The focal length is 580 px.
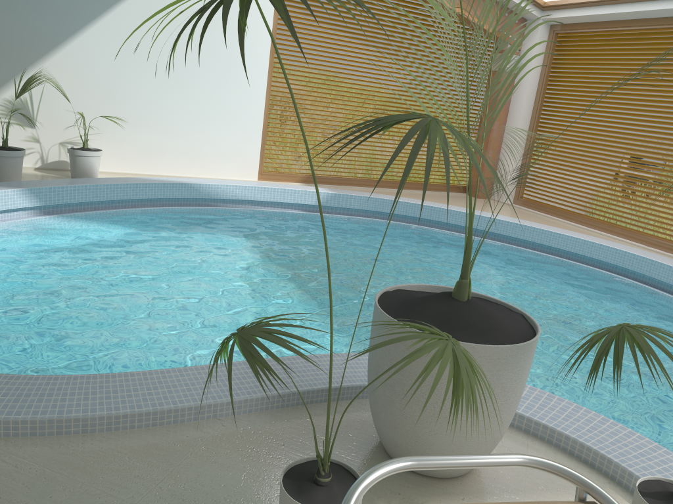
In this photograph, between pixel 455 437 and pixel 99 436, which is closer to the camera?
pixel 455 437

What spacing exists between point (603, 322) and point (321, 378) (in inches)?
140

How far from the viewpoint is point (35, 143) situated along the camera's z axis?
7476 millimetres

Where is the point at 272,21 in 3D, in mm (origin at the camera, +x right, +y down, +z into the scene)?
(-912, -3288, 8295)

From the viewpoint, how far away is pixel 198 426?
2.46 m

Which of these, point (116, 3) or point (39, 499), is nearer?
point (39, 499)

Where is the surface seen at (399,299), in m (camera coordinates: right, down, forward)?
(0.26, 0.20, 2.43)

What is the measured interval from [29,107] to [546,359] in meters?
6.73

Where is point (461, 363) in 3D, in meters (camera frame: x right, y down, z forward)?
(0.32, 0.29, 1.49)

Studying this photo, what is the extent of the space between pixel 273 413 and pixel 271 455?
0.32 meters

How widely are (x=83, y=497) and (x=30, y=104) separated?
6703mm

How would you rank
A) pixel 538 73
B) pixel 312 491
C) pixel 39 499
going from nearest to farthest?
pixel 312 491
pixel 39 499
pixel 538 73

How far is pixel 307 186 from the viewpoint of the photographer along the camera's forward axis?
9.20 metres

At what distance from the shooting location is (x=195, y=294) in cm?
468

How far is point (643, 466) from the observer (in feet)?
8.08

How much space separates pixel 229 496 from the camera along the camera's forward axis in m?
2.07

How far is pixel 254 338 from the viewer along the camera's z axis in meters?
1.59

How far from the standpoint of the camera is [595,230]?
876cm

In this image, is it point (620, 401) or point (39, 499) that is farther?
point (620, 401)

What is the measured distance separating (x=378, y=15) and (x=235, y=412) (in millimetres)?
8333

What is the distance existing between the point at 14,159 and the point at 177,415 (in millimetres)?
5282

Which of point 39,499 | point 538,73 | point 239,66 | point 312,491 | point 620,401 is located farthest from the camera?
point 538,73

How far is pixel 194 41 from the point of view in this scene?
793 centimetres
